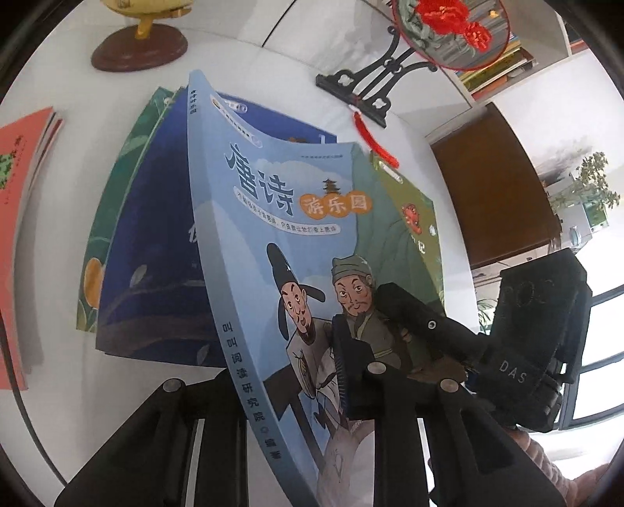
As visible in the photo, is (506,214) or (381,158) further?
(506,214)

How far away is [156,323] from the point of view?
0.103 metres

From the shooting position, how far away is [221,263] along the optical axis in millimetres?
68

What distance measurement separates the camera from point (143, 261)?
4.18 inches

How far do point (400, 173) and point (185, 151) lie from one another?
1.101ft

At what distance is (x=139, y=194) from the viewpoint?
0.365 ft

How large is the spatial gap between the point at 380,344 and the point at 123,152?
225 millimetres

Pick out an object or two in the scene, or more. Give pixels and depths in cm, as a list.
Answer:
- white counter (272, 90): 26.0 cm
- green book (116, 187): 11.9 cm
- dark-blue book (152, 249): 11.1 cm
- light-blue book (281, 249): 11.7 cm

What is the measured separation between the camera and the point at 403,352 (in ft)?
0.413

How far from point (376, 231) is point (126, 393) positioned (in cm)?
19.8

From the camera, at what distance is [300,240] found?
139mm

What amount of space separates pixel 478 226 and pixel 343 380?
57.1cm

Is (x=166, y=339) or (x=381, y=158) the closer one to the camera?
(x=166, y=339)

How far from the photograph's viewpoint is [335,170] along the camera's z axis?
0.594 feet

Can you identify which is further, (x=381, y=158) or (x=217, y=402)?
(x=381, y=158)

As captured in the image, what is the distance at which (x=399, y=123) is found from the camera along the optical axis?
1.560ft

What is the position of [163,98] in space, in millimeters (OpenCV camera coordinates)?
(-138, -152, 156)

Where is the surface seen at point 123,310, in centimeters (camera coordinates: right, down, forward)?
(-9.5, 2.6, 9.2)
